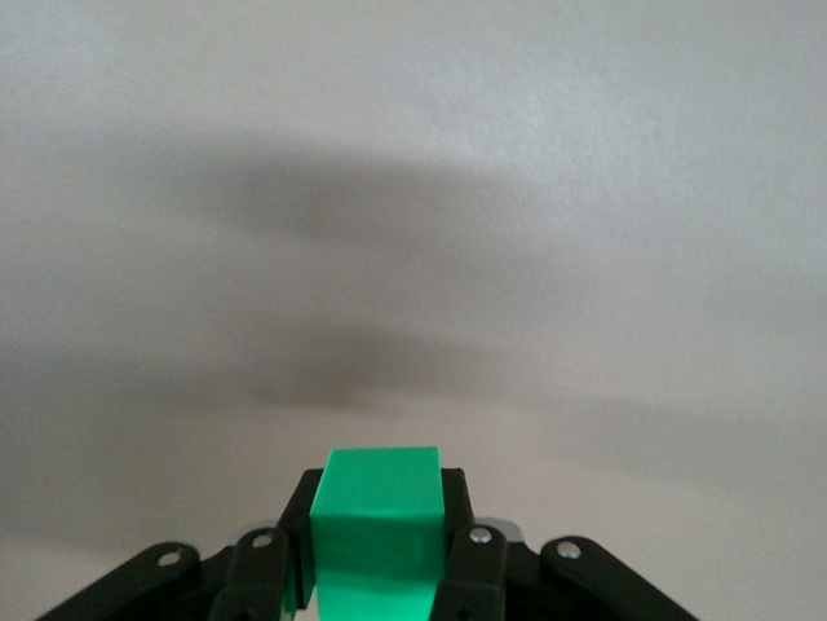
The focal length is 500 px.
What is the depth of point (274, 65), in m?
0.226
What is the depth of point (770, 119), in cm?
21.8
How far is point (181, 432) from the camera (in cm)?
28.8
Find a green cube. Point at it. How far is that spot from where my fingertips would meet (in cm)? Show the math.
Where the fingertips would meet: pixel (383, 494), depth: about 16.4 cm
Green cube: pixel (377, 519), depth: about 12.1 cm
Ahead = object depth - fingertip depth = 12.1 - 16.4 = -4.3 cm
Right of the fingertips: about 0.1 cm
Down from the fingertips: about -1.0 cm
Total distance = sqrt(ahead^2 + right^2 + down^2) = sqrt((-4.3)^2 + 0.1^2 + (-1.0)^2) = 4.4 cm
